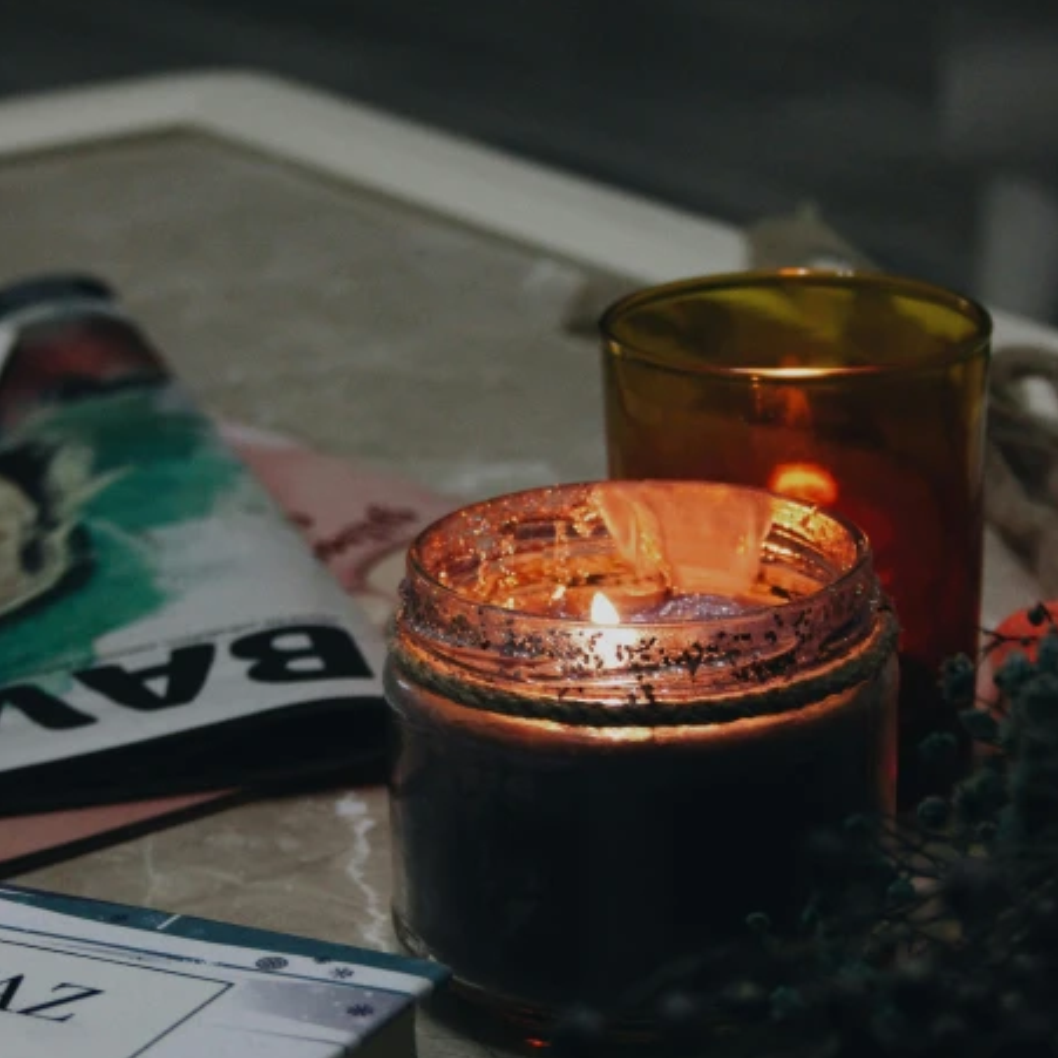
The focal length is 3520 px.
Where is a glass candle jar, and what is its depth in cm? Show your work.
Pixel: (627, 730)
Opposite edges: (439, 960), (810, 510)
Size in pixels = sqrt((810 - 439)^2 + (960 - 510)^2) = 583 px
Real size ≈ 10.1 cm
Depth = focal length * real size / size in pixels = 3520 * 10.1 / 583 = 61.0 cm
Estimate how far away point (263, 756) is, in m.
0.728
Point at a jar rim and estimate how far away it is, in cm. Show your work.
Pixel: (641, 643)
Opposite edges: (397, 615), (885, 606)
Size in pixels = sqrt((885 - 397)^2 + (615 - 606)^2) = 488 px
Real size ≈ 8.4 cm
Depth = focal length * real size / size in pixels = 3520 * 8.4 / 488 = 60.6 cm
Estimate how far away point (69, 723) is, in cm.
72.7
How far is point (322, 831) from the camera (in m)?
0.711
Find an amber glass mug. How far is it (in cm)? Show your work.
Pixel: (826, 430)
Opposite edges: (672, 285), (981, 580)
Size in pixels = sqrt((981 - 672)^2 + (580 - 285)^2) = 427 px
Real size ≈ 8.2 cm
Depth = focal length * real size / size in pixels = 3520 * 8.2 / 427 = 67.6 cm
